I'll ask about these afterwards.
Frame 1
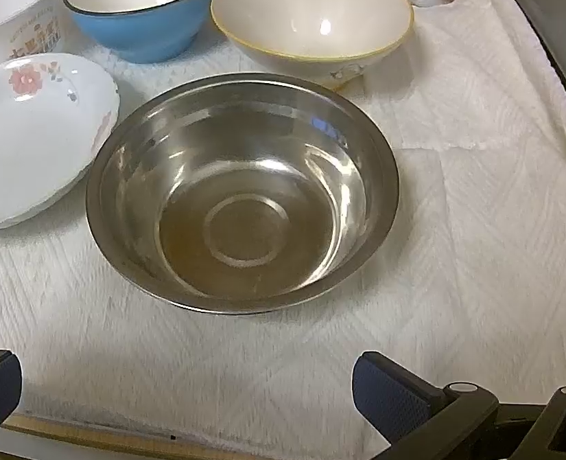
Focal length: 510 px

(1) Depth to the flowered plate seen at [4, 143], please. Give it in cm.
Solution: 35.3
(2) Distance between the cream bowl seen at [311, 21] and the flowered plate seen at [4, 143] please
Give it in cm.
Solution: 29.0
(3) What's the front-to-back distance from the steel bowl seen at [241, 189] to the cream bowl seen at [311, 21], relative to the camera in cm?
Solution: 12.7
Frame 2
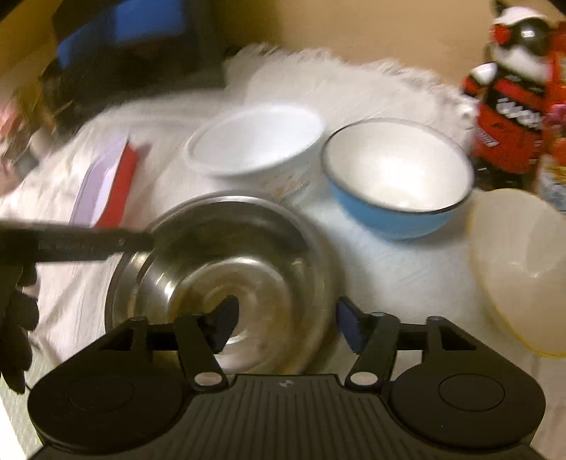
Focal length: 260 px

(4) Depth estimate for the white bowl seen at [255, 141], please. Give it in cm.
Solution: 33.6
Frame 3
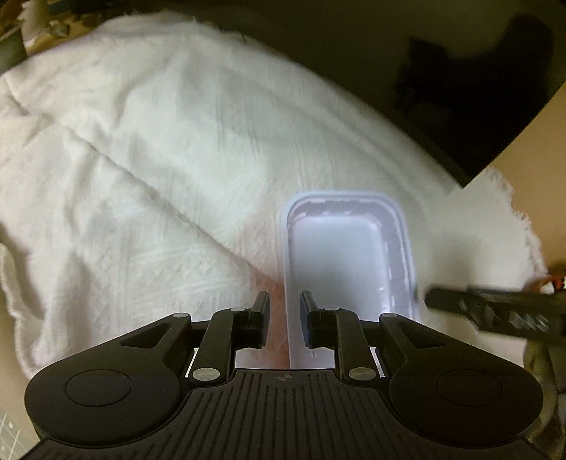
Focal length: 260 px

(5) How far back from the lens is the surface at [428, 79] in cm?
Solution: 24.1
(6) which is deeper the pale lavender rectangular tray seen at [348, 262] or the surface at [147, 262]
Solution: pale lavender rectangular tray seen at [348, 262]
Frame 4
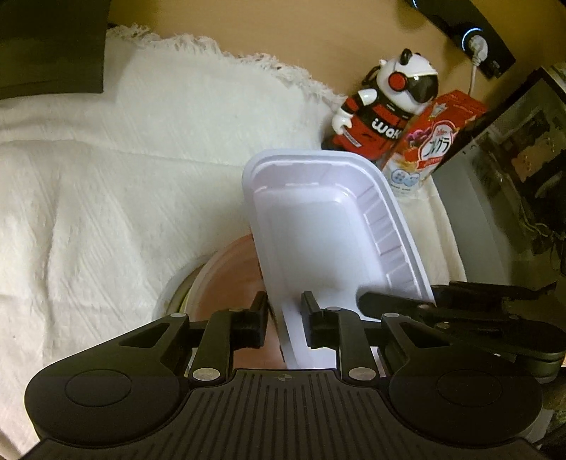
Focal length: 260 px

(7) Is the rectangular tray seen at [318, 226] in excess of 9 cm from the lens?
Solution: Yes
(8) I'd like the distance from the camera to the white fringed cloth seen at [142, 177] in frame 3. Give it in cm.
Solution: 24.4
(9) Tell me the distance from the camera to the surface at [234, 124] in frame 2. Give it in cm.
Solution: 32.1
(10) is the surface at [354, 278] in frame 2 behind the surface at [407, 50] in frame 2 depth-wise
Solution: No
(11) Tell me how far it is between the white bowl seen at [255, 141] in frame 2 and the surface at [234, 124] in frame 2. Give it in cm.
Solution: 3.7
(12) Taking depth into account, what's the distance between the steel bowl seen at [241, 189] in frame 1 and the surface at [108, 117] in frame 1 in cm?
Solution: 10.8
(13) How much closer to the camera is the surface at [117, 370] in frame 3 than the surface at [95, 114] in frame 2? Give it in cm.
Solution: 54.7
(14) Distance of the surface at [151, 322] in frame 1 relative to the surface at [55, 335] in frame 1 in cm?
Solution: 5.8
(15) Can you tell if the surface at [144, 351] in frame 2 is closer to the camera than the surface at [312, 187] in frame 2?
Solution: Yes
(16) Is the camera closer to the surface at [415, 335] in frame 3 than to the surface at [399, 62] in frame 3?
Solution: Yes
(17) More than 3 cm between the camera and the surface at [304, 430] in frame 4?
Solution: Yes
